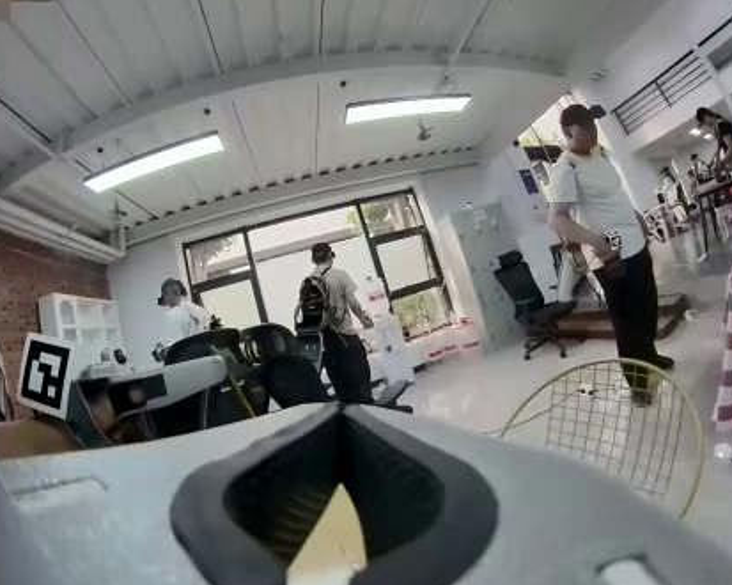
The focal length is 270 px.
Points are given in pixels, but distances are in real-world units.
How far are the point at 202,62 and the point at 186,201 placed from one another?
208.9cm

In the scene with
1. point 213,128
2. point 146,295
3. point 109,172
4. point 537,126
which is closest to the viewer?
point 109,172

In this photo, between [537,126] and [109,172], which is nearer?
[109,172]

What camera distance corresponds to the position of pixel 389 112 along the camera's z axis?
2041mm

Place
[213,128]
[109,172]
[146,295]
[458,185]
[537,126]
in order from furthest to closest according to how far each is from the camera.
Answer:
1. [537,126]
2. [458,185]
3. [146,295]
4. [213,128]
5. [109,172]

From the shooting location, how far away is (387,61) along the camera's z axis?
1.724 metres

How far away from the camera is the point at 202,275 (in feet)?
11.461

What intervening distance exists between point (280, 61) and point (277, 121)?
0.709 m

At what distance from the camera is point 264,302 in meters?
3.656

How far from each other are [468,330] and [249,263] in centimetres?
317.6

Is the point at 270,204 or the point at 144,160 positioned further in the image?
the point at 270,204

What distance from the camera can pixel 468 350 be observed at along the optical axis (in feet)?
11.180

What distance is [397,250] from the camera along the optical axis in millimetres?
4061

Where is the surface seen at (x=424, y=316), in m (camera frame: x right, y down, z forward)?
(0.887, 0.365, 4.059)

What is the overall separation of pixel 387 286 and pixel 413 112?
2.399 meters

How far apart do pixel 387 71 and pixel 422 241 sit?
2.662 metres

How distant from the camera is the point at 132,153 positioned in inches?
69.77

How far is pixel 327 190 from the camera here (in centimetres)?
364.1

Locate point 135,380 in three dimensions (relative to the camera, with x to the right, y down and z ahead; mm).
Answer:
(-194, 80, 177)

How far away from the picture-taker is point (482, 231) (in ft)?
11.520

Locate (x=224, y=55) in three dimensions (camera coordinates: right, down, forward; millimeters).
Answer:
(-963, -1664, 1316)

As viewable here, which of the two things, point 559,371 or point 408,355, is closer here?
point 559,371

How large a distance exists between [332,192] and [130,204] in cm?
273.8
